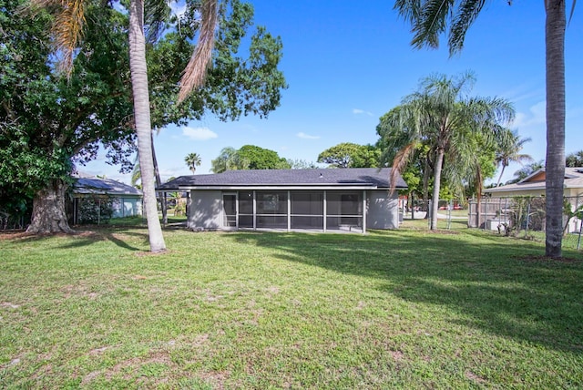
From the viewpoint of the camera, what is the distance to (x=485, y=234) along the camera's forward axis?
15.1 meters

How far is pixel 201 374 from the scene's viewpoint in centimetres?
307

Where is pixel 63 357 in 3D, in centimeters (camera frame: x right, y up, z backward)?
(-239, -170, -336)

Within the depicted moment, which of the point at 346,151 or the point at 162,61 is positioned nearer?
the point at 162,61

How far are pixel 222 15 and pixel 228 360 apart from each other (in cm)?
1143

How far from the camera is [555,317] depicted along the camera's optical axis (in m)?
4.42

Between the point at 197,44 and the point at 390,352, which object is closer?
the point at 390,352

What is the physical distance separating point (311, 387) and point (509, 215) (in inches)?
631

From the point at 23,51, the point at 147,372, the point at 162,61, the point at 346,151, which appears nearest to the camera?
the point at 147,372

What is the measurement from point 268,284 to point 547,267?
645 centimetres

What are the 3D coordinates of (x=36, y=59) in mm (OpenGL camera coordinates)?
(-8592, 4565, -10852)

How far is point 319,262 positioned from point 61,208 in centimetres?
1251

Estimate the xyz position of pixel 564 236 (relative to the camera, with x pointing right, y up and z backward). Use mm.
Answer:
(12255, -1862, -14445)

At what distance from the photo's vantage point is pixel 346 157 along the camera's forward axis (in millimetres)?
46000

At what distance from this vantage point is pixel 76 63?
10.7 m

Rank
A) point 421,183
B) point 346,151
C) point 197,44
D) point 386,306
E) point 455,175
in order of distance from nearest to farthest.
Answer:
point 386,306 < point 197,44 < point 455,175 < point 421,183 < point 346,151

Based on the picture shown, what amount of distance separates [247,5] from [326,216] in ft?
32.6

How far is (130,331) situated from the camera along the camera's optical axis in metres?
4.00

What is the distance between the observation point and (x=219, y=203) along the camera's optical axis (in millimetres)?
17250

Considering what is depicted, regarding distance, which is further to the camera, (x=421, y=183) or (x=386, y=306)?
(x=421, y=183)

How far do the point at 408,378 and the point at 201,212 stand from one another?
15.5 m

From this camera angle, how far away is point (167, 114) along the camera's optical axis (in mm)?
13680

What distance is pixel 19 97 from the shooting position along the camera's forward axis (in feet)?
38.8
